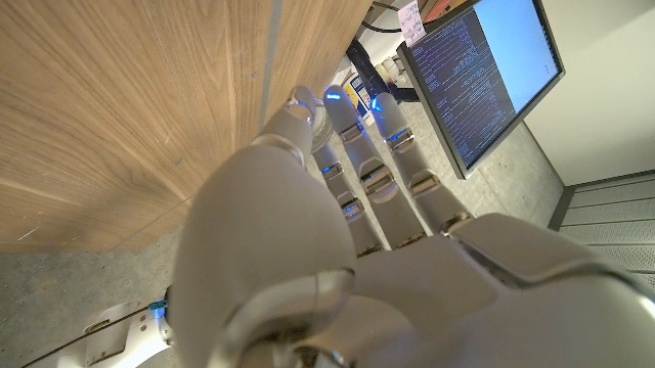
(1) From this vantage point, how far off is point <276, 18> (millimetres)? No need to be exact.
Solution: Approx. 324 mm.
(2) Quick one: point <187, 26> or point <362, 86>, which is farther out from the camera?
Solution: Point <362, 86>.
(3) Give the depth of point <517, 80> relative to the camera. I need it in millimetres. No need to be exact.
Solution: Approx. 716 mm.
